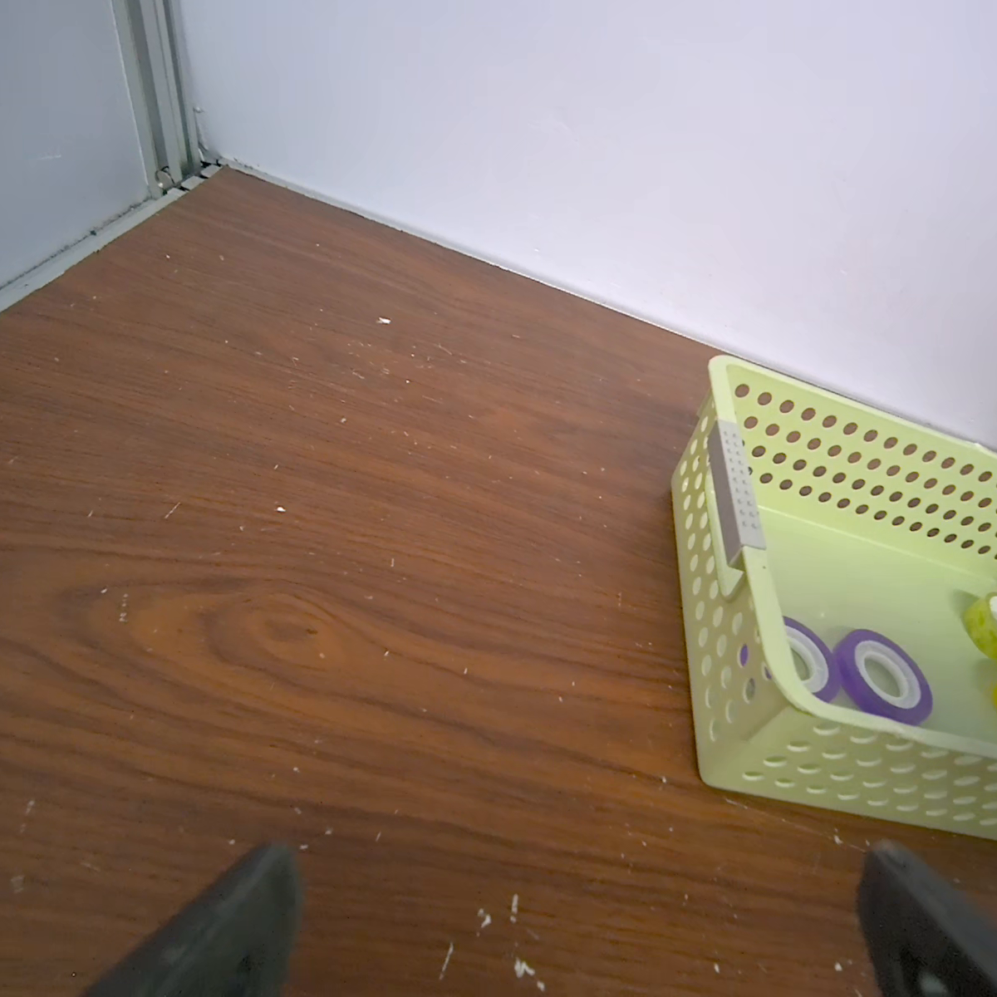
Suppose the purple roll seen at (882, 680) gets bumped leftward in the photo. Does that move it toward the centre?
yes

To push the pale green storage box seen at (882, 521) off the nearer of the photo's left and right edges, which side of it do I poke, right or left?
left

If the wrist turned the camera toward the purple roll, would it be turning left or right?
right

